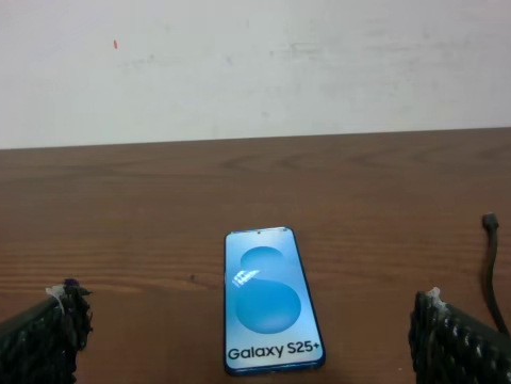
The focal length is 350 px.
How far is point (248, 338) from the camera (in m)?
0.264
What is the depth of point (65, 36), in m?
0.528
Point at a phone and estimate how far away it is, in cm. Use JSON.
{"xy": [272, 337], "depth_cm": 26.4}
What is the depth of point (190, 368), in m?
0.255
